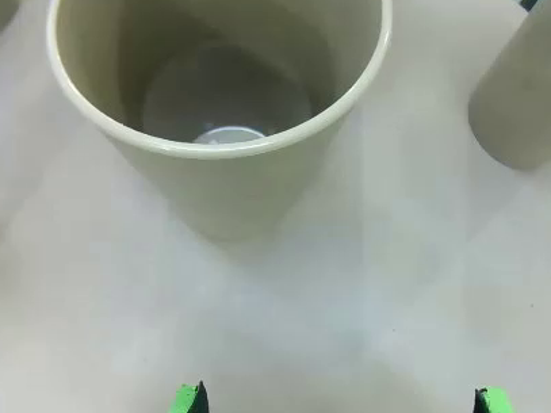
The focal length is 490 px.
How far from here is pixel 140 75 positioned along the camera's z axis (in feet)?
0.626

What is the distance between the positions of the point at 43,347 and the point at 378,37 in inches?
8.98

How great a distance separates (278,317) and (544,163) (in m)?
0.183

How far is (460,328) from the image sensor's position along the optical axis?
25.2cm

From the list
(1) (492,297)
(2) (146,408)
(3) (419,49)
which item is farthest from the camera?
(3) (419,49)

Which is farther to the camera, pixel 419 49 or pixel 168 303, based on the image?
pixel 419 49

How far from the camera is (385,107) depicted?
0.280 meters

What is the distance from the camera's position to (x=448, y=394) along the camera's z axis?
243 mm

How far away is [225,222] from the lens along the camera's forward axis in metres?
0.192

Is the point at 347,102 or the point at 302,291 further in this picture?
the point at 302,291

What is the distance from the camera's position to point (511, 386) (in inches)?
9.65

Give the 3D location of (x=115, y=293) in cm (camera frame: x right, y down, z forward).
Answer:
(-8.5, 4.4, 24.7)

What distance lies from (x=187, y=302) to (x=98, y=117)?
0.537ft

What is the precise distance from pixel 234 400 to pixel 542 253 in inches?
7.88

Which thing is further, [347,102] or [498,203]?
[498,203]

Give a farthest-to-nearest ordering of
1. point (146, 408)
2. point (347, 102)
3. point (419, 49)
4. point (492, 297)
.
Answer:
point (419, 49) > point (492, 297) > point (146, 408) > point (347, 102)

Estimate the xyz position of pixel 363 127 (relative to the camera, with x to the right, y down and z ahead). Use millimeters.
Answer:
(50, -46, 276)

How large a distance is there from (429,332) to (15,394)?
23.4 centimetres

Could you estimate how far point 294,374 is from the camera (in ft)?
0.794

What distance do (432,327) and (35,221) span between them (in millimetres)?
230

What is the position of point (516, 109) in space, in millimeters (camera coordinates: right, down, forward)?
(124, -54, 229)

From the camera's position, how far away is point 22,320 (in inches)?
9.45

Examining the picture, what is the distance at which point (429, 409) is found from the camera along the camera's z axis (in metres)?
0.241
